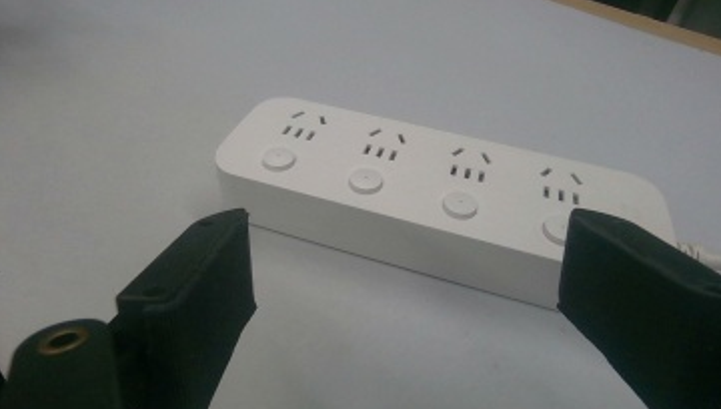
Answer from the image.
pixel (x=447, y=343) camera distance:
17.4 centimetres
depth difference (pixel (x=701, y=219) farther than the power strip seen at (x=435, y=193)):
4.4 centimetres
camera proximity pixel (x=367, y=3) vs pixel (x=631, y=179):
Pixel (x=631, y=179)
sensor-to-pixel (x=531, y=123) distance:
28.8 centimetres
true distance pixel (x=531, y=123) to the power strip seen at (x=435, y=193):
13.6 centimetres
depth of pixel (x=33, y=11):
36.7 centimetres
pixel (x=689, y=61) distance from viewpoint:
36.9 centimetres
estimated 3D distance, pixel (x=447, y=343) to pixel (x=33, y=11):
43.0 centimetres
